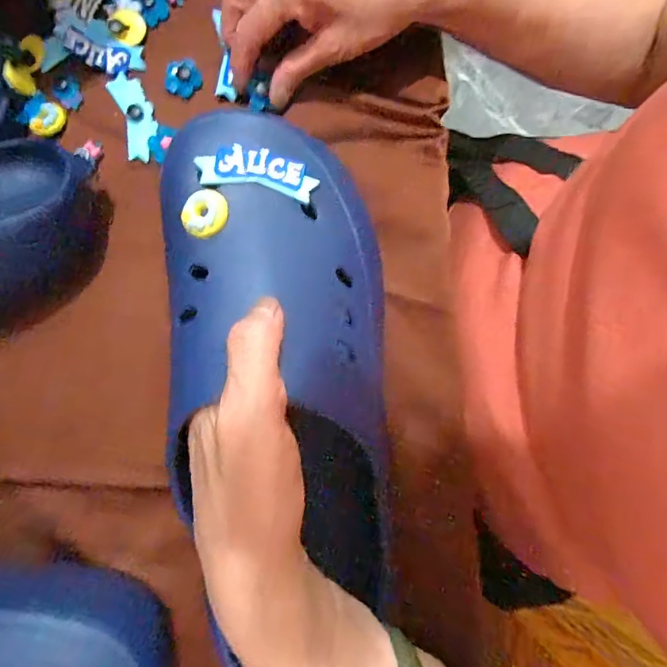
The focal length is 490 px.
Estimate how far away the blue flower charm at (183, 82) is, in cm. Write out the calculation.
Edge pixels: (184, 58), (184, 100)
Real size ~ 2.9 cm
Apparent size = 100 - 58 = 42 px
Distance = focal length * real size / apparent size = 490 * 2.9 / 42 = 33.8 cm
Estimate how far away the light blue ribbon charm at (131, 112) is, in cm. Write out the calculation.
Edge pixels: (120, 73), (147, 163)
Real size ~ 6.4 cm
Apparent size = sqrt((147 - 120)**2 + (163 - 73)**2) = 94 px
Distance = focal length * real size / apparent size = 490 * 6.4 / 94 = 33.4 cm
